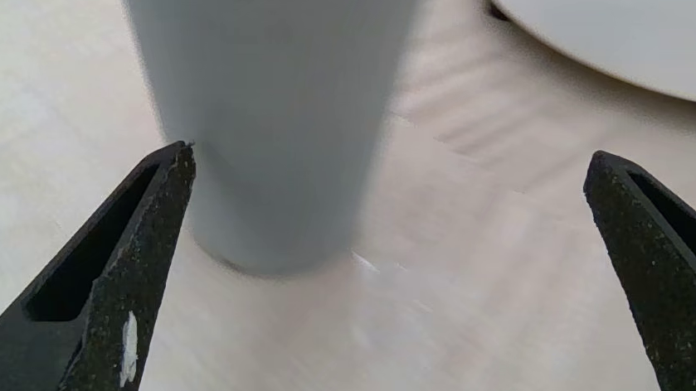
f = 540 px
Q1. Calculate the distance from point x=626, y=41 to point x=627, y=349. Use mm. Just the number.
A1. 144

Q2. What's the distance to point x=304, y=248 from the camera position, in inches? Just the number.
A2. 7

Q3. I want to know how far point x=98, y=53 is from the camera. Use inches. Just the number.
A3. 11

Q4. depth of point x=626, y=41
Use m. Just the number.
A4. 0.25

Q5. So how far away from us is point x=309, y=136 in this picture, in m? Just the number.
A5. 0.14

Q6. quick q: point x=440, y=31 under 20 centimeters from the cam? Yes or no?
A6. no

